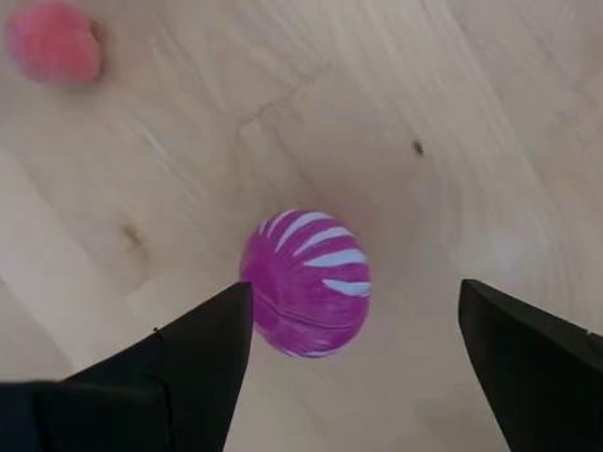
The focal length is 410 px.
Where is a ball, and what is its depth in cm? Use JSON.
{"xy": [304, 261], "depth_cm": 12.6}
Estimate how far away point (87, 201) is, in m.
0.18
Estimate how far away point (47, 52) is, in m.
0.14
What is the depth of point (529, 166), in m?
0.16
